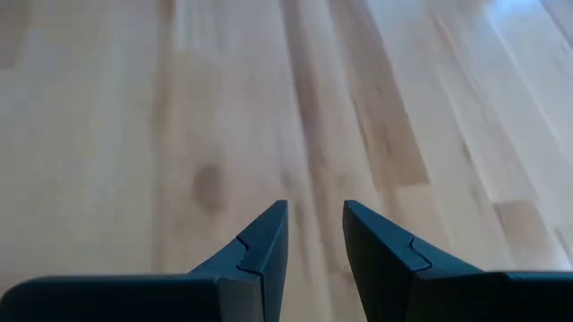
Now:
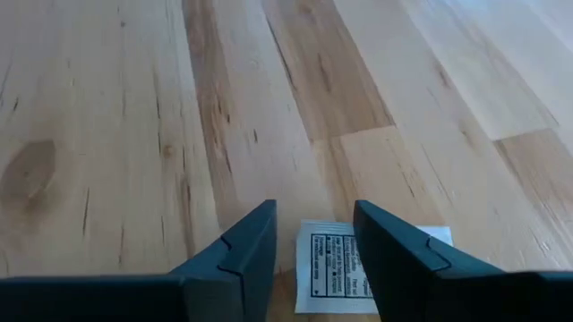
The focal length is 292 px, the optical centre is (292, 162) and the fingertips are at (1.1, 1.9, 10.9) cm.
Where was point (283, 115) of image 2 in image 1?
[359, 163]
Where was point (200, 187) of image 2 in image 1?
[309, 212]
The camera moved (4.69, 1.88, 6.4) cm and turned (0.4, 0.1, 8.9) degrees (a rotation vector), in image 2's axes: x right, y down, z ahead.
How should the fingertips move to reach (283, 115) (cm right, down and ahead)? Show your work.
Match in image 1: (359, 163)
Lens distortion: small
With the camera's turn undone = (359, 163) rotated by (-0.4, -0.1, -8.9) degrees = (358, 155)
Parallax in x = 358 - 283 = 75 px
Pixels from centre = 358 - 292 = 66 px
Depth = (focal length · move right - pixels from centre · move ahead) / parallax = (292 · 4.69 - 66 · 6.4) / 75 = (1369.48 - 422.4) / 75 = 947.08 / 75 = 12.6 cm
Right of the camera = (x - centre x) · depth / focal length = (283 - 292) · 12.6 / 292 = -0.4 cm
Down from the camera = (y - centre y) · depth / focal length = (115 - 162) · 12.6 / 292 = -2.0 cm
Offset = (right, down, depth) - fingertips = (-0.4, -2.0, 12.6) - (1.1, 1.9, 10.9) = (-1.5, -3.9, 1.7) cm
Between the fingers? no
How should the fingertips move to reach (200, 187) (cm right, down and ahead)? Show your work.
Match in image 1: (309, 212)
Lens distortion: small
With the camera's turn undone = (309, 212) rotated by (-0.4, -0.1, -8.9) degrees = (316, 211)
Parallax in x = 316 - 200 = 116 px
Pixels from centre = 316 - 292 = 24 px
Depth = (focal length · move right - pixels from centre · move ahead) / parallax = (292 · 4.69 - 24 · 6.4) / 116 = (1369.48 - 153.6) / 116 = 1215.88 / 116 = 10.5 cm
Right of the camera = (x - centre x) · depth / focal length = (200 - 292) · 10.5 / 292 = -3.3 cm
Down from the camera = (y - centre y) · depth / focal length = (187 - 162) · 10.5 / 292 = 0.9 cm
Offset = (right, down, depth) - fingertips = (-3.3, 0.9, 10.5) - (1.1, 1.9, 10.9) = (-4.4, -1.0, -0.4) cm
Between the fingers? maybe
